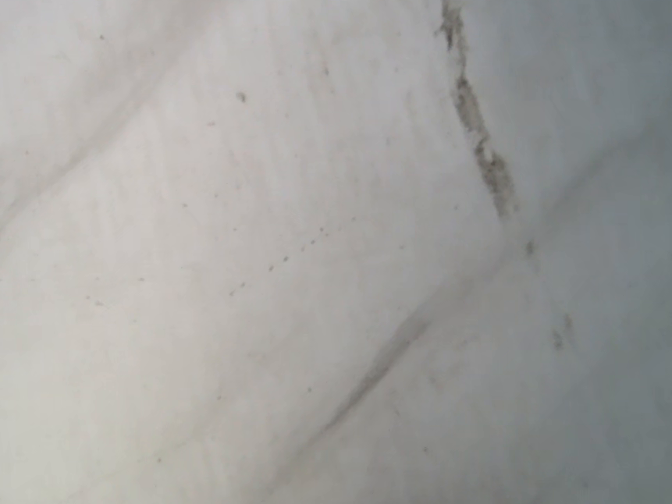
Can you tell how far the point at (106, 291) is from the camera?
121 mm

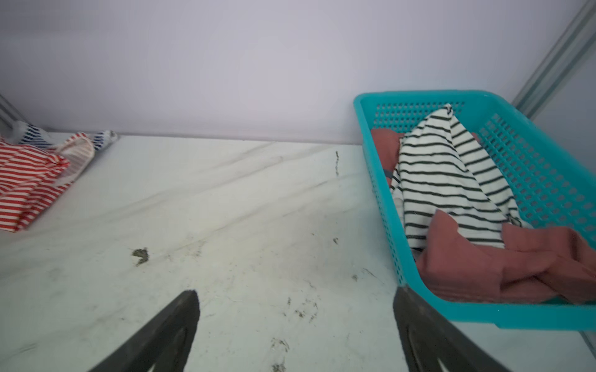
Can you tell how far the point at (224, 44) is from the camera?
387 mm

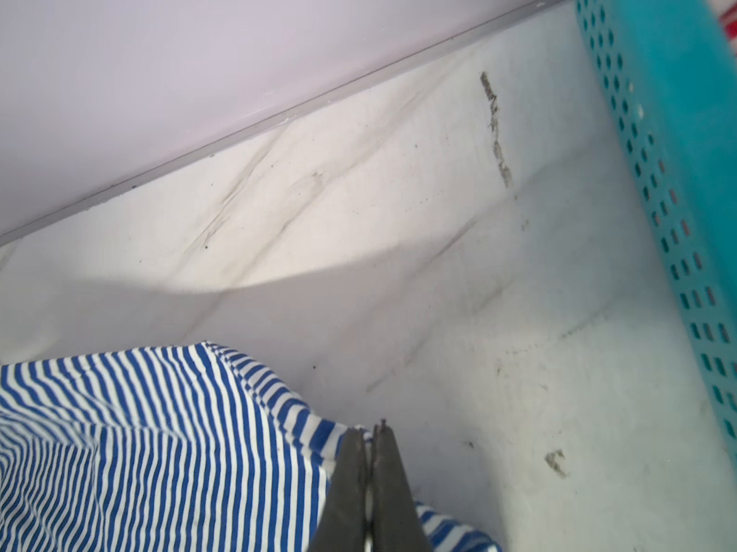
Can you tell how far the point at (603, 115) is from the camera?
159 mm

